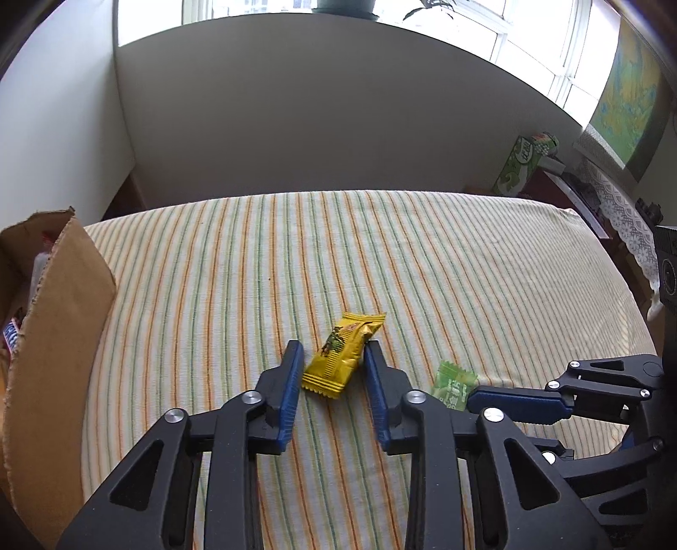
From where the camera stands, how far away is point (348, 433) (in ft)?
0.338

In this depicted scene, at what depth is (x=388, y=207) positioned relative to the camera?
199 millimetres

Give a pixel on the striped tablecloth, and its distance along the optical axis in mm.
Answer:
(381, 254), 169 mm

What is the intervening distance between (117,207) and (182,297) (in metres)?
0.599

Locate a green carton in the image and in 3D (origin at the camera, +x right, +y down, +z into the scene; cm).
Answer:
(518, 165), at (59.9, -37.3, 62.3)

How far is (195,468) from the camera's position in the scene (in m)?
0.058

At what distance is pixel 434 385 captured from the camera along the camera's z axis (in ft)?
0.388

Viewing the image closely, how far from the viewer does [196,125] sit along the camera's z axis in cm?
43.3

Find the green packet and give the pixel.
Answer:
(454, 383)

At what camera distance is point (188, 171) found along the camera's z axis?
51.6 centimetres

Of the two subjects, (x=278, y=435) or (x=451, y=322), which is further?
(x=451, y=322)

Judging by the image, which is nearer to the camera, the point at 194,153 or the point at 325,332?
the point at 325,332

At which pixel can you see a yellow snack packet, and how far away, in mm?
(341, 354), 115 mm

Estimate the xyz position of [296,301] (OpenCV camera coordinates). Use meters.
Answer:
(-0.020, 0.011, 0.141)

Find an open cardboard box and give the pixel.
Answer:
[51,322]

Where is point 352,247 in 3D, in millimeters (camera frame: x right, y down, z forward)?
(12, -22, 169)

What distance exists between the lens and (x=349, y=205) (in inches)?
7.61

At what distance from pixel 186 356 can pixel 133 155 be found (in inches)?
23.98

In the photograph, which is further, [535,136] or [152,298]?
[535,136]

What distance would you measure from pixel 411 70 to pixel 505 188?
1.730 ft

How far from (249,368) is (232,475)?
0.235ft

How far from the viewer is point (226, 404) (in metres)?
0.072
